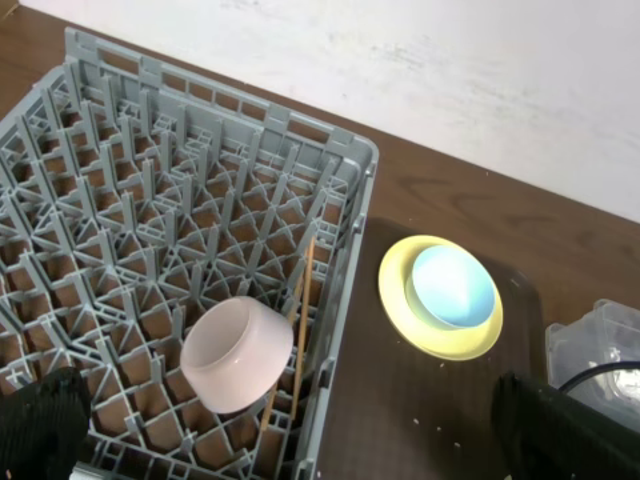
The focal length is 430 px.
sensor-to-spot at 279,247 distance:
0.59 meters
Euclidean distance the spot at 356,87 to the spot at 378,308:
0.37 meters
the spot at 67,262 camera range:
0.50 meters
